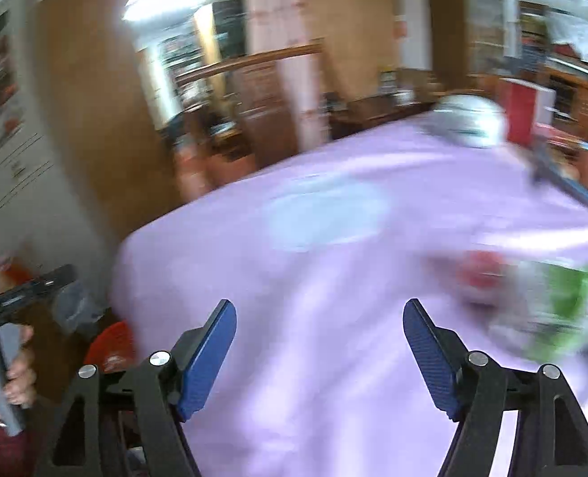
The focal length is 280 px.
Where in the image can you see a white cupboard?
(2,142)

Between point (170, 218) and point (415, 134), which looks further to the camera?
point (415, 134)

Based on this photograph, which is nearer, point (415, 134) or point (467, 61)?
point (415, 134)

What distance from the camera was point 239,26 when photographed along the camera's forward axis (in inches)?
113.96

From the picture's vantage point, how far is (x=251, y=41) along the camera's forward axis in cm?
142.1

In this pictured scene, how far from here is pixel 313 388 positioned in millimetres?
186

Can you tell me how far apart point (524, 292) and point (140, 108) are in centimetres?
170.7

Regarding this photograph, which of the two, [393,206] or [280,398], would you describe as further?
[393,206]

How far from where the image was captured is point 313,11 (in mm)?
1421

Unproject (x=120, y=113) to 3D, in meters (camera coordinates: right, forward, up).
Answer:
(-0.984, 1.205, 0.677)

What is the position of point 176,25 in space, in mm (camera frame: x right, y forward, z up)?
(-1883, 2970, 3167)

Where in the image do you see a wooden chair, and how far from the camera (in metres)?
(248,62), 0.721 metres

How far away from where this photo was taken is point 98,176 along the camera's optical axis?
50.57 inches

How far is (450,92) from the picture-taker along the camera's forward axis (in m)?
1.188

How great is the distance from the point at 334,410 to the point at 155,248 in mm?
300

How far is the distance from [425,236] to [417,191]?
0.318 feet

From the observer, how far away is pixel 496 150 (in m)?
0.412

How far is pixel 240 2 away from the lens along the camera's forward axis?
263.4 cm

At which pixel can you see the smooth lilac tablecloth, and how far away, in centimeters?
[320, 250], 29.8 centimeters

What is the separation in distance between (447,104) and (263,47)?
59.01 inches
